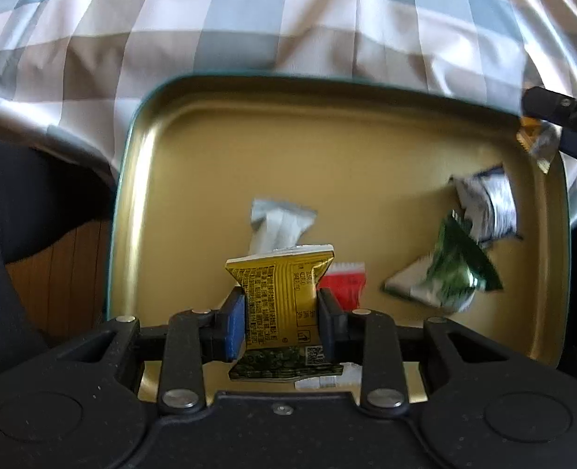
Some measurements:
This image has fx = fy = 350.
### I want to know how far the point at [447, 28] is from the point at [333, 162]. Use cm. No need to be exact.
18 cm

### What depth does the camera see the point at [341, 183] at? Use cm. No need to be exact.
22 cm

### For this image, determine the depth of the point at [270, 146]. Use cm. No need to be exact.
22 cm

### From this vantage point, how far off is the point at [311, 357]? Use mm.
135 mm

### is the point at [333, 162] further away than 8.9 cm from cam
yes

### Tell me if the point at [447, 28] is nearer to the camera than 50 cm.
yes

